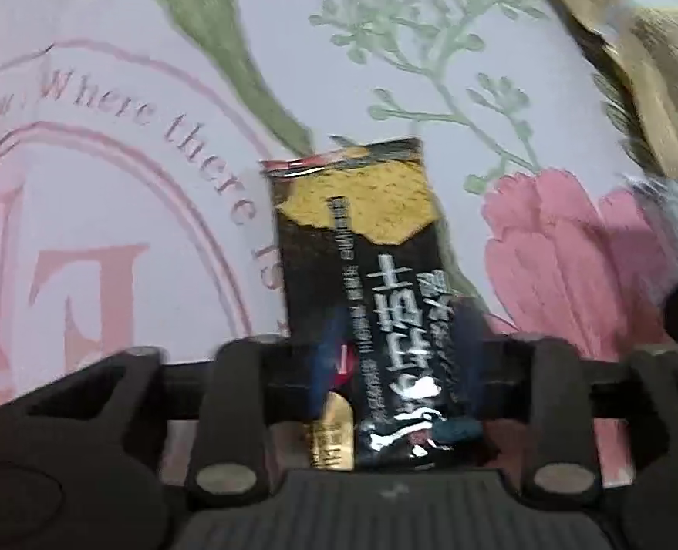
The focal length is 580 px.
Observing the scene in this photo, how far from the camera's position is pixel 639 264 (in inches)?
8.00

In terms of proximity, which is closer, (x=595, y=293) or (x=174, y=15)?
(x=595, y=293)

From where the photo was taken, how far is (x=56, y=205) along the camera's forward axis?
202 millimetres

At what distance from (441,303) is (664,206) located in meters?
0.076

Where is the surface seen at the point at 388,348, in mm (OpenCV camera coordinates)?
(12, 19, 148)

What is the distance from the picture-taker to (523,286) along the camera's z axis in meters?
0.195

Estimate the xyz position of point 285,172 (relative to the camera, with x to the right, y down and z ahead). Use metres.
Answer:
(-0.016, -0.031, 0.174)

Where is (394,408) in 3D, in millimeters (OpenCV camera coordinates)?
(13, 34, 143)

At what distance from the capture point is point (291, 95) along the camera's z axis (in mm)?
228

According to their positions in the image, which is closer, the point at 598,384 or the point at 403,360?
the point at 598,384

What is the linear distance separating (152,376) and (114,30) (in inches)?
8.32

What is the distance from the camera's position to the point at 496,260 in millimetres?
200

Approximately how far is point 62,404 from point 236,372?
0.097ft

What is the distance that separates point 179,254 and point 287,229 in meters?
0.052

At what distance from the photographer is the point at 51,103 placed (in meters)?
0.222

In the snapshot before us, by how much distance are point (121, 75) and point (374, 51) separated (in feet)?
0.372

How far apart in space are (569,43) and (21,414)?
0.277m

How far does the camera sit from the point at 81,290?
0.621 ft

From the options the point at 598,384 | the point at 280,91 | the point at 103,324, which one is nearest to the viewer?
the point at 598,384

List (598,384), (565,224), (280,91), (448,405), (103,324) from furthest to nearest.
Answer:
(280,91)
(565,224)
(103,324)
(448,405)
(598,384)

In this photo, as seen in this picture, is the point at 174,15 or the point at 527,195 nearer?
the point at 527,195

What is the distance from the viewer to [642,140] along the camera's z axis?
0.755 ft

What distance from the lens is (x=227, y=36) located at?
0.241m
